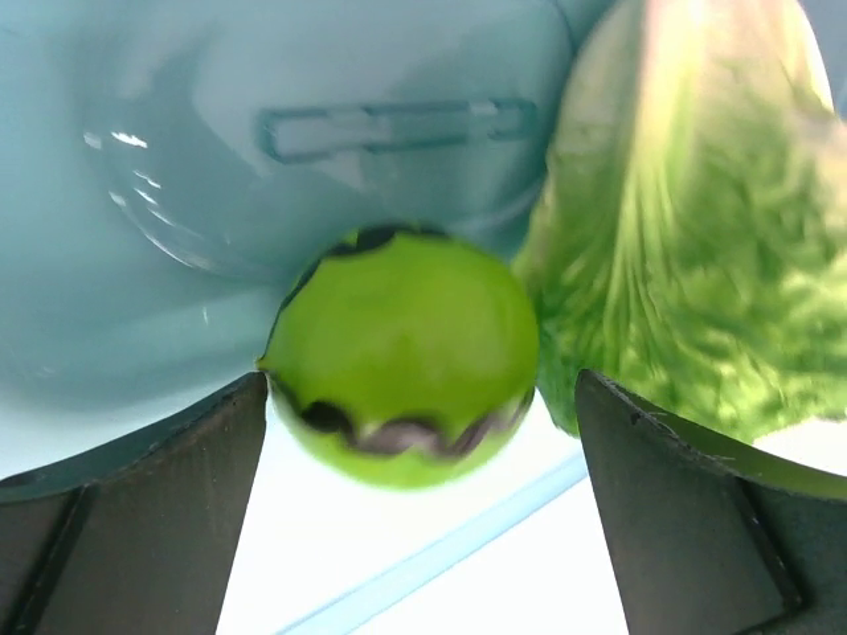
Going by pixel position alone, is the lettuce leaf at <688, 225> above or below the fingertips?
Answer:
above
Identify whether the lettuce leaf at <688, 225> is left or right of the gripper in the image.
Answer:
right
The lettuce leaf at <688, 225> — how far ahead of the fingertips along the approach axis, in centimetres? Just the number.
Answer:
3.7
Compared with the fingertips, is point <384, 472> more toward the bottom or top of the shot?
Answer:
bottom
